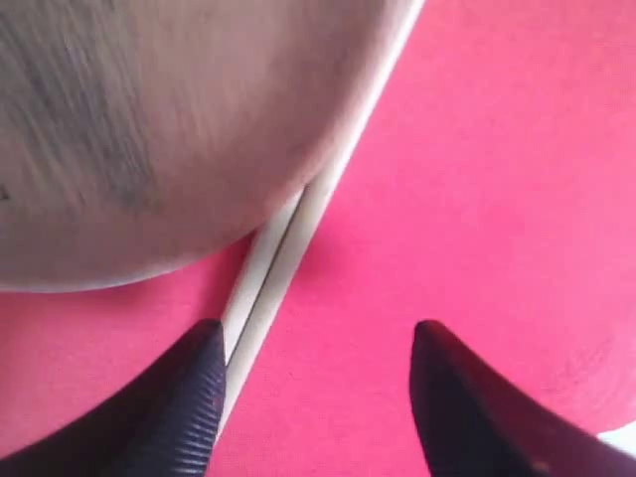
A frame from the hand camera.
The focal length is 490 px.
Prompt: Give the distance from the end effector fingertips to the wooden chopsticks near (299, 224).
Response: ~0.033 metres

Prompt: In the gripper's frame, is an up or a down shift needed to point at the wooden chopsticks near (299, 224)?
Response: up

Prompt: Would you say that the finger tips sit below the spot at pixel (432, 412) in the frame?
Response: no

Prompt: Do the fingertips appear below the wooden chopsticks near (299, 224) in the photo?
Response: yes

